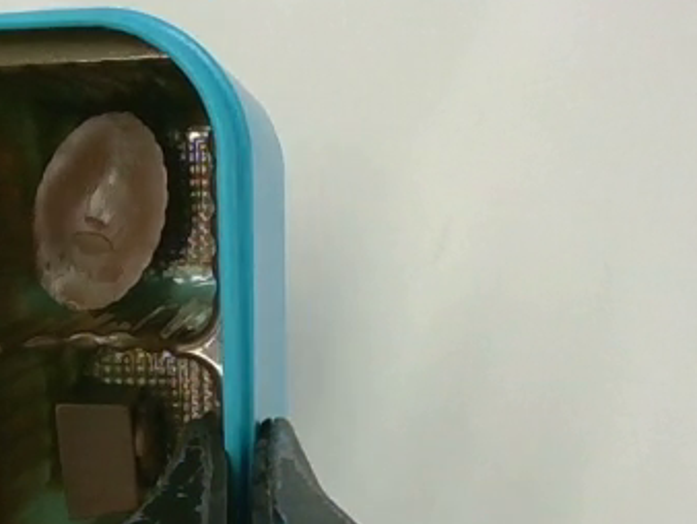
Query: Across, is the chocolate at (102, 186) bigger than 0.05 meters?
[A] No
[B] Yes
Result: A
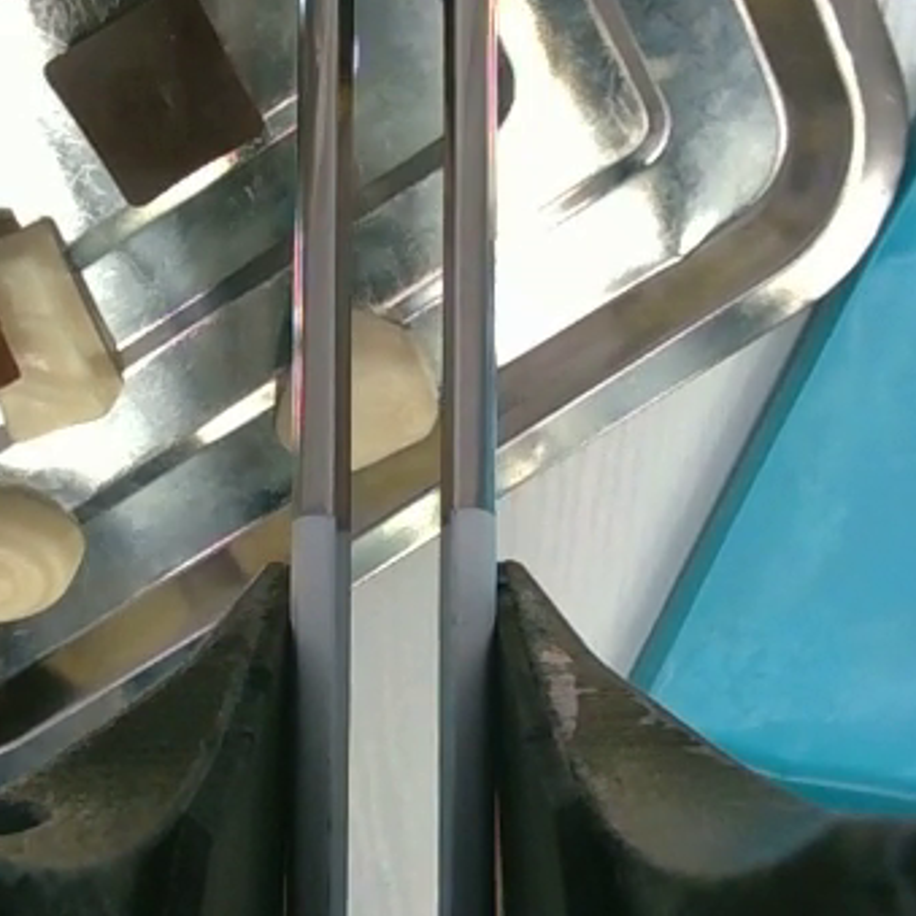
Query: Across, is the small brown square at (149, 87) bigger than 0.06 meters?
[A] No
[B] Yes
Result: A
